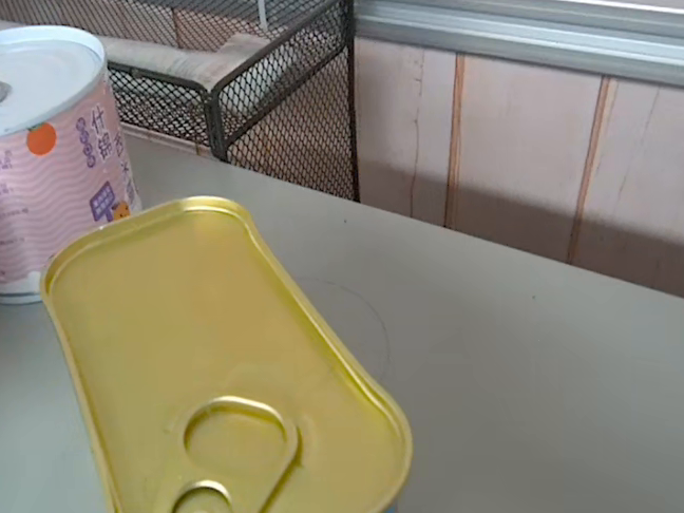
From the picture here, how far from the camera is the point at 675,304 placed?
0.725 ft

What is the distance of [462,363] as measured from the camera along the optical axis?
0.206 metres

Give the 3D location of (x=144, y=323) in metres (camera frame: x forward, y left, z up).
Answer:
(0.138, 0.041, -0.013)

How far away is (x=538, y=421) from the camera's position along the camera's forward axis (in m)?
0.190

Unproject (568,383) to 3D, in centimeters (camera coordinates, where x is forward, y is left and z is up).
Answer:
(20.0, -5.8, -3.2)

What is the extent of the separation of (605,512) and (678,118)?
0.240 meters

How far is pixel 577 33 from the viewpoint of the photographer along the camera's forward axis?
12.89 inches

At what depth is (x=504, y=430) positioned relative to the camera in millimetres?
188

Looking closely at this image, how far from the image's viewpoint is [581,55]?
32.3cm

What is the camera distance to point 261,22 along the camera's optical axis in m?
0.379

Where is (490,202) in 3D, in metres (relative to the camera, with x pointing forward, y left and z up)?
(0.435, -0.083, 0.030)

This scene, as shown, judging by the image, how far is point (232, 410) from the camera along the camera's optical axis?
123mm

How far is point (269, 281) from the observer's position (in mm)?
145
